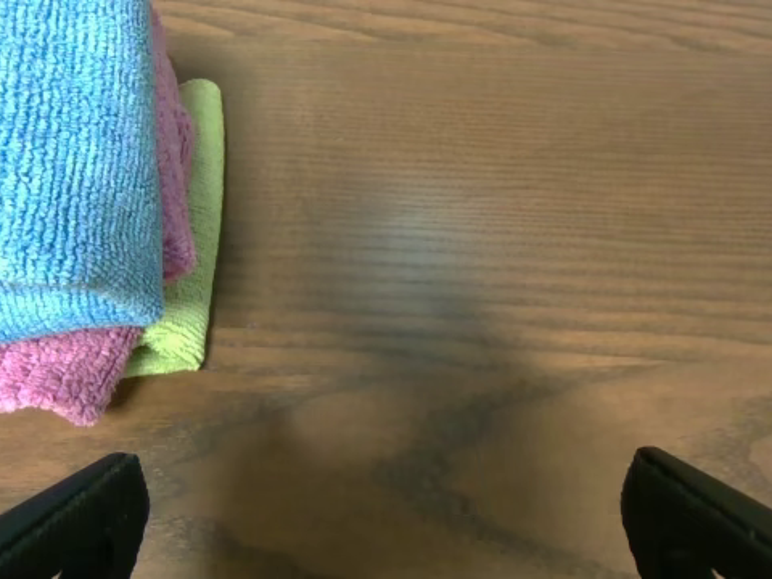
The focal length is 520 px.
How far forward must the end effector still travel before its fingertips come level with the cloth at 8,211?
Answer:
1.2 in
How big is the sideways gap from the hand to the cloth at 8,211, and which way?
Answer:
2.9 in left
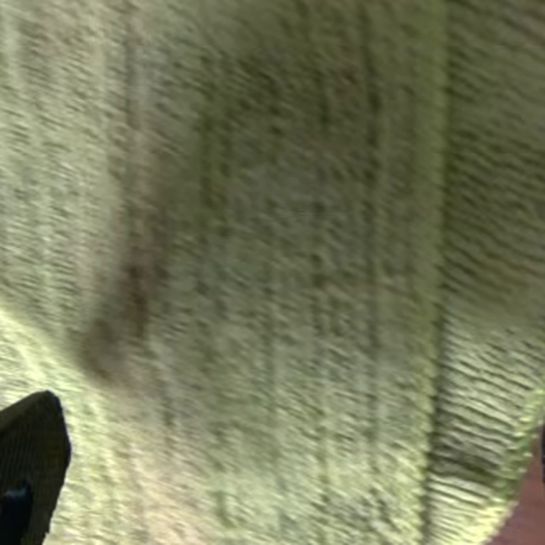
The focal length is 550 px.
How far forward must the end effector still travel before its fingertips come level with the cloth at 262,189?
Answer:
0.6 in
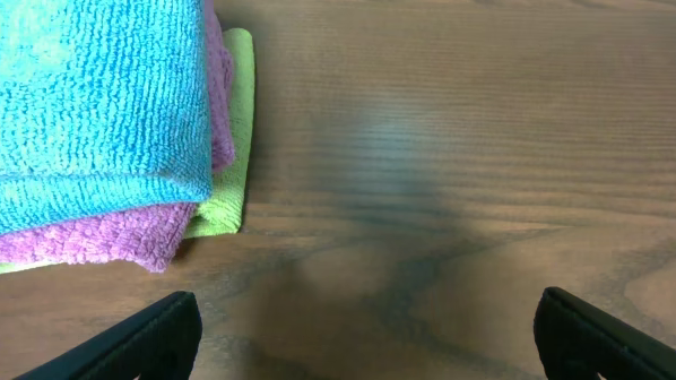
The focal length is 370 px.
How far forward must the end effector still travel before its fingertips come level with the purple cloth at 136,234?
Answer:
1.8 in
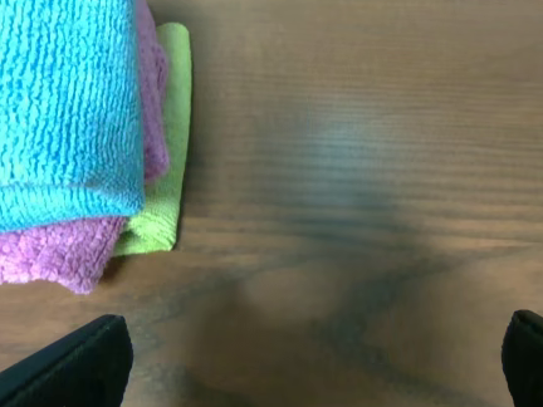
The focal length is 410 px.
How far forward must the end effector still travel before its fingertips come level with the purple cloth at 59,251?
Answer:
1.8 in
